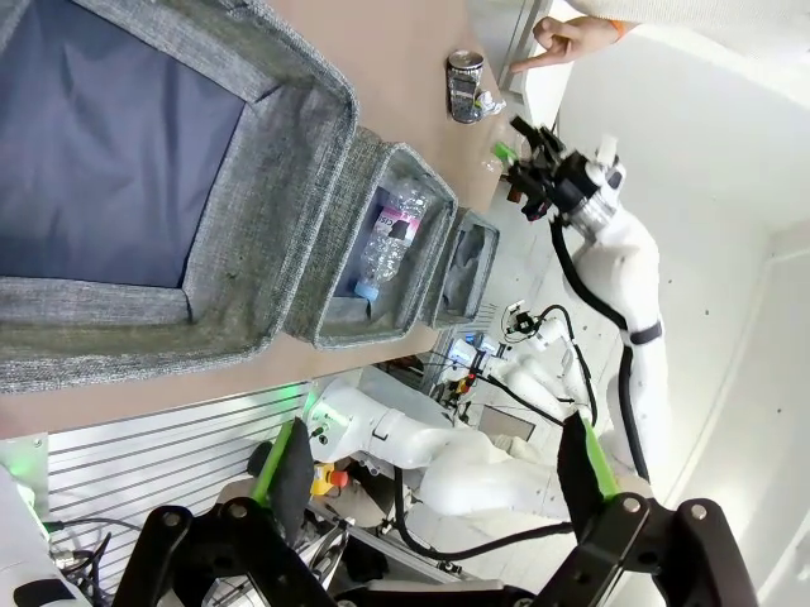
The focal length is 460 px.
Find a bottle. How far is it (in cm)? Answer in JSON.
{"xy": [403, 211], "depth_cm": 58.2}
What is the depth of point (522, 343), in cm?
225.3
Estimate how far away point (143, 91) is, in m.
0.237
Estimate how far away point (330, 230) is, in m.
0.417
